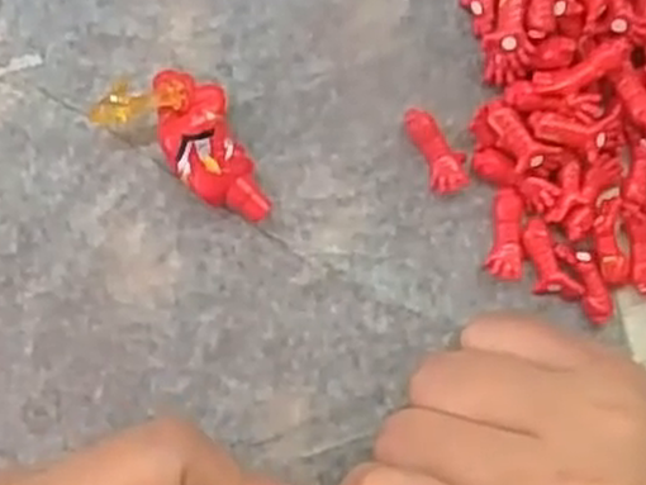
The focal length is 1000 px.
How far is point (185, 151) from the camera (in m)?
0.24
